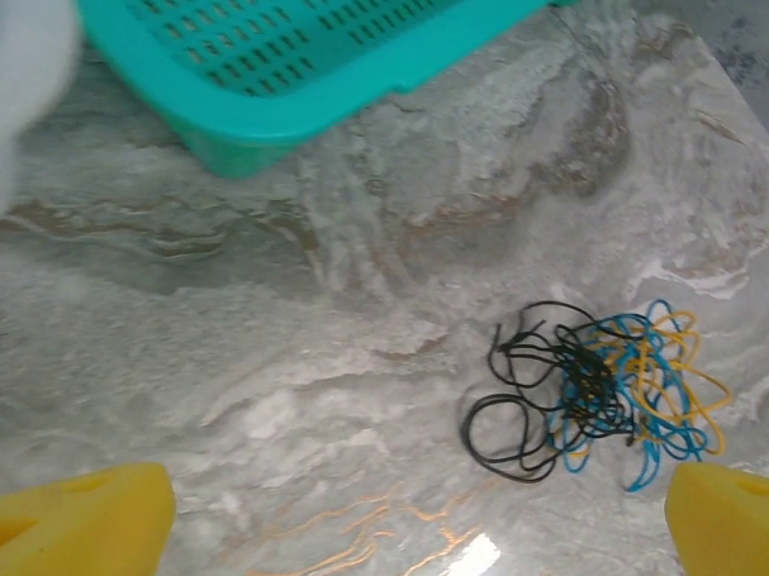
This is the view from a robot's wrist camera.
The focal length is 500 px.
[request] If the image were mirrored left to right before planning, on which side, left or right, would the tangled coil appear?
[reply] left
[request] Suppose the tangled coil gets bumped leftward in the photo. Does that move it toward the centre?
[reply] yes
